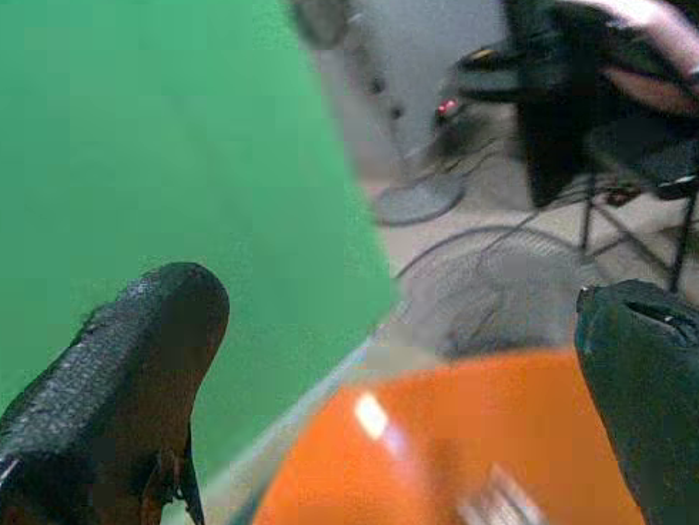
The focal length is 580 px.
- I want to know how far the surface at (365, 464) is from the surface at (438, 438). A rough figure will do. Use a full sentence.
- The straight-line distance between the surface at (365, 464) and the surface at (438, 438) is 3 cm.
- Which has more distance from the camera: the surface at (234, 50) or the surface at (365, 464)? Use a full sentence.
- When the surface at (365, 464) and the surface at (234, 50) are compared by camera distance, the farther is the surface at (234, 50).
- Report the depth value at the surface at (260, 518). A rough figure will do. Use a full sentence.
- Looking through the camera, the surface at (260, 518) is about 23 cm away.
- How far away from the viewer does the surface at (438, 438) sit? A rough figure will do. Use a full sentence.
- In this image, the depth of the surface at (438, 438) is roughly 25 cm.
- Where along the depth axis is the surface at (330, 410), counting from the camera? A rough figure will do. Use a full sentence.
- The surface at (330, 410) lies at roughly 26 cm from the camera.
